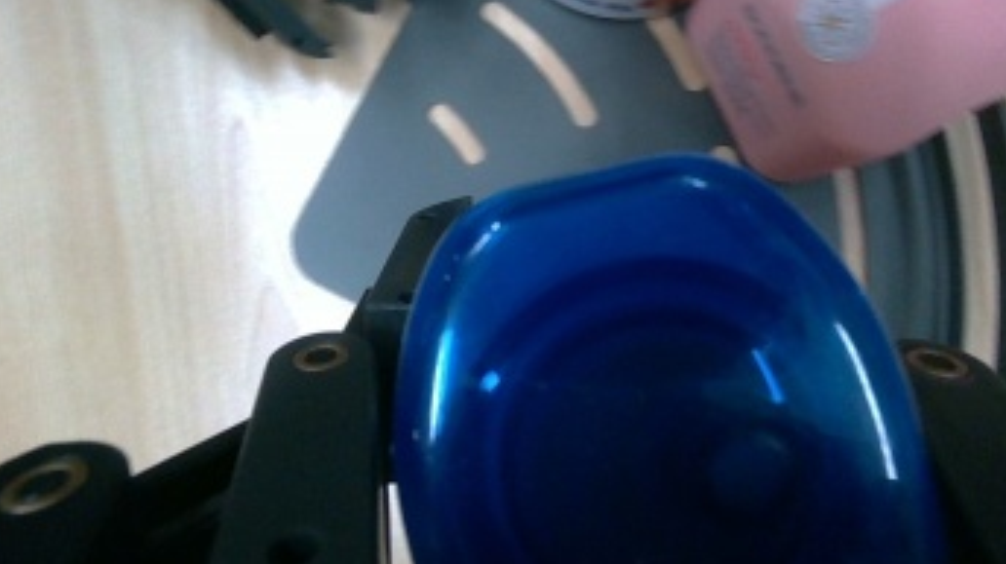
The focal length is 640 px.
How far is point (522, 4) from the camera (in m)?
0.22
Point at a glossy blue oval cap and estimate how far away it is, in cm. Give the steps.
Pixel: (656, 422)
Edges: (402, 365), (899, 365)
Size in the image = 899 - 402 = 497 px
True size ≈ 5.1 cm
Distance = focal length * true size / size in the image = 640 * 5.1 / 497 = 6.6 cm
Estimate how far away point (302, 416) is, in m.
0.07
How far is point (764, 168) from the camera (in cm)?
20.3
